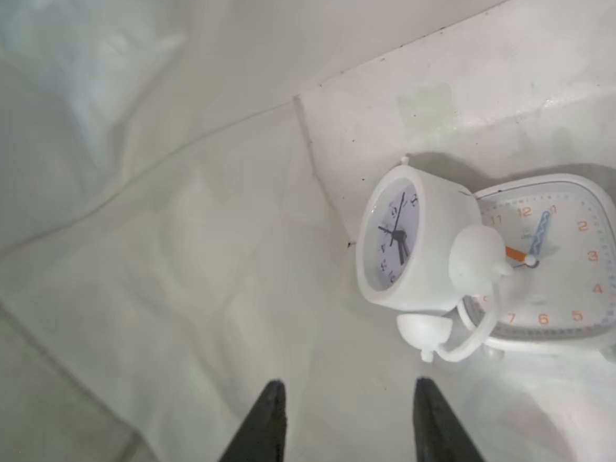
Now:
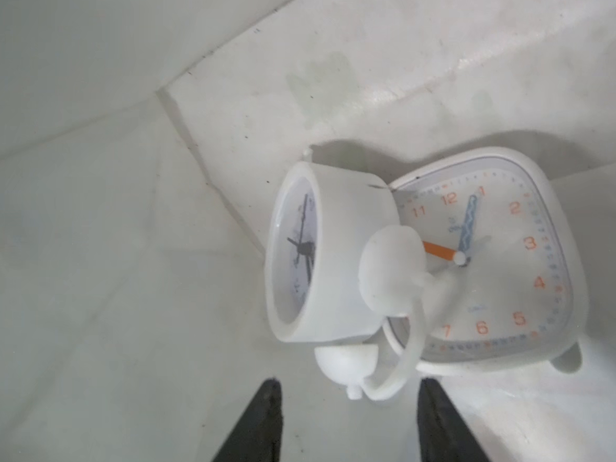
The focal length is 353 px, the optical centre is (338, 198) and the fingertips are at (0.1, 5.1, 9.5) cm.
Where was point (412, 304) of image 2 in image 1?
[492, 288]
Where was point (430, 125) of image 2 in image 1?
[513, 150]
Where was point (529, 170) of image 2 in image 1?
[599, 196]
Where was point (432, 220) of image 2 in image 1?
[508, 228]
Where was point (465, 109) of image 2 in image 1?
[546, 140]
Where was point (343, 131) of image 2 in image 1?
[437, 146]
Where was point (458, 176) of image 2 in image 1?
[534, 195]
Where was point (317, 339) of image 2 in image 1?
[403, 307]
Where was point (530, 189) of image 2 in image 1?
[597, 212]
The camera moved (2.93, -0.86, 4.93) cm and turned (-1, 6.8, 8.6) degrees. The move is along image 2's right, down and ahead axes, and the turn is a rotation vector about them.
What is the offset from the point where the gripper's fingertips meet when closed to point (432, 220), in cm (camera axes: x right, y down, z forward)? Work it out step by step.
Match in image 1: (508, 228)
Lens distortion: small
With the camera's turn undone = (508, 228) rotated by (1, -6.8, -8.6) degrees = (461, 199)
Disparity in x = 461 - 432 = 29 px
Pixels from centre = 461 - 338 = 123 px
Depth = (focal length * move right - pixels from centre * move ahead) / disparity = (353 * 2.93 - 123 * 4.93) / 29 = (1034.29 - 606.39) / 29 = 427.9 / 29 = 14.8 cm
Right of the camera = (x - centre x) * depth / focal length = (432 - 338) * 14.8 / 353 = 3.9 cm
Down from the camera = (y - centre y) * depth / focal length = (220 - 198) * 14.8 / 353 = 0.9 cm
From the fingertips = (right, down, depth) - fingertips = (3.9, 0.9, 14.8) - (0.1, 5.1, 9.5) = (3.8, -4.2, 5.3) cm
Between the fingers? no
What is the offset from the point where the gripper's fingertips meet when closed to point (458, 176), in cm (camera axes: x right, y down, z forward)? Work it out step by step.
Match in image 1: (534, 195)
Lens distortion: small
With the camera's turn undone = (534, 195) rotated by (1, -6.8, -8.6) degrees = (480, 165)
Disparity in x = 480 - 458 = 22 px
Pixels from centre = 480 - 338 = 142 px
Depth = (focal length * move right - pixels from centre * move ahead) / disparity = (353 * 2.93 - 142 * 4.93) / 22 = (1034.29 - 700.06) / 22 = 334.23 / 22 = 15.2 cm
Right of the camera = (x - centre x) * depth / focal length = (458 - 338) * 15.2 / 353 = 5.2 cm
Down from the camera = (y - centre y) * depth / focal length = (176 - 198) * 15.2 / 353 = -0.9 cm
From the fingertips = (right, down, depth) - fingertips = (5.2, -0.9, 15.2) - (0.1, 5.1, 9.5) = (5.1, -6.0, 5.7) cm
Between the fingers? no
